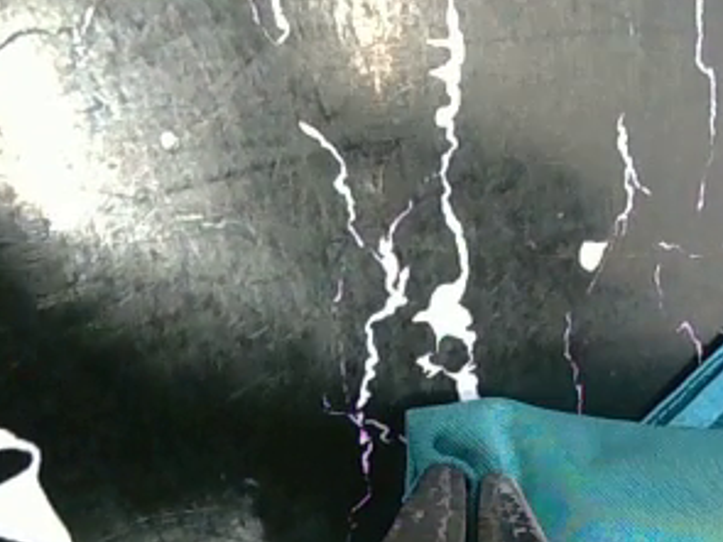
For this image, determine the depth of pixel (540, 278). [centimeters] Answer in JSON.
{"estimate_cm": 15.7}
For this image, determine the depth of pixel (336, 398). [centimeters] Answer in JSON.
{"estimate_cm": 14.1}
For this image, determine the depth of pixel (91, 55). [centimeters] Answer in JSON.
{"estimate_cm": 11.3}
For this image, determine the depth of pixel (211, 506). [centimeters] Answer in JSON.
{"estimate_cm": 13.4}
